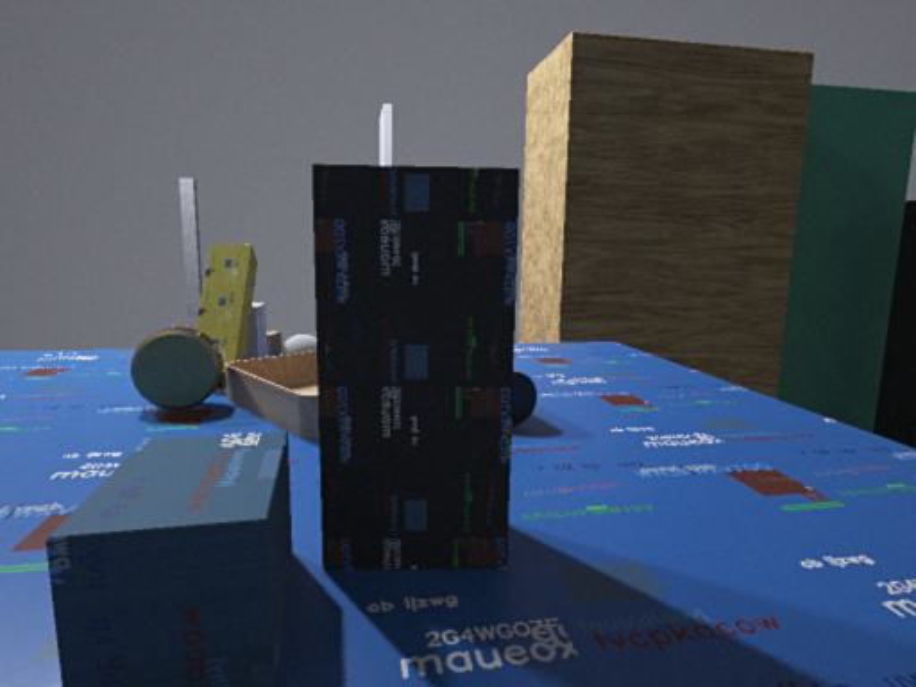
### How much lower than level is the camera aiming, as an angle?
9°

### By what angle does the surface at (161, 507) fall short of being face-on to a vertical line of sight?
0°

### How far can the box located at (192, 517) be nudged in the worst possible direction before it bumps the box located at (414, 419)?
1.7cm

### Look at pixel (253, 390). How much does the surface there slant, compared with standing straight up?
0°

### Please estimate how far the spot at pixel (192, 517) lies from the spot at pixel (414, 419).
11.4cm

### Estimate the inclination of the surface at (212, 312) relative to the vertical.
39°

